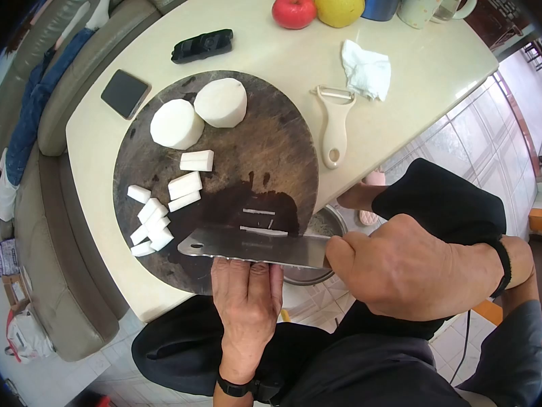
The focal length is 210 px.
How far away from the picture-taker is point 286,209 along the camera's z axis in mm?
237

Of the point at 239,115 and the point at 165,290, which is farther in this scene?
the point at 165,290

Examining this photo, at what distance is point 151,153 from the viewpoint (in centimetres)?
26.2

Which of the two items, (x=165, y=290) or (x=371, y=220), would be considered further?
(x=371, y=220)

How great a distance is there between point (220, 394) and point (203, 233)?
0.847 feet

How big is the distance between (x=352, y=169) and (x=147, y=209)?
0.923 feet

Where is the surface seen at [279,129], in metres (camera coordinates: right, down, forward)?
(0.010, -0.089, 0.238)

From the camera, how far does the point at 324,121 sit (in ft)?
0.895

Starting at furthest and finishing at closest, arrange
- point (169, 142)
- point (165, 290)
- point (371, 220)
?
1. point (371, 220)
2. point (165, 290)
3. point (169, 142)

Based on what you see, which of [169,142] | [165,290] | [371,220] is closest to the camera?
[169,142]

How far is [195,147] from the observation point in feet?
0.828

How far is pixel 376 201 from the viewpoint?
1.400ft

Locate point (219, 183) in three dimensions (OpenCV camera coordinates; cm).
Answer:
(-6.3, -2.4, 24.9)

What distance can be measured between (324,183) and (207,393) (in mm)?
411

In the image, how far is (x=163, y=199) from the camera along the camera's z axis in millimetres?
260

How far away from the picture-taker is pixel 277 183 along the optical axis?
0.239m

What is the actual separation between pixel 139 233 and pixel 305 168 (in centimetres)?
23.9

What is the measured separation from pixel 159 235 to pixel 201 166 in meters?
0.109

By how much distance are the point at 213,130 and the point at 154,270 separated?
21.3cm

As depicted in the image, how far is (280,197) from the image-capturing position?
0.783 ft

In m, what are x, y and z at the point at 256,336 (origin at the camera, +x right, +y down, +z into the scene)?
(-0.017, 0.146, 0.197)

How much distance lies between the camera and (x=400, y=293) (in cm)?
10.7

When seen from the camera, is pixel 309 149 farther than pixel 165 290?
No
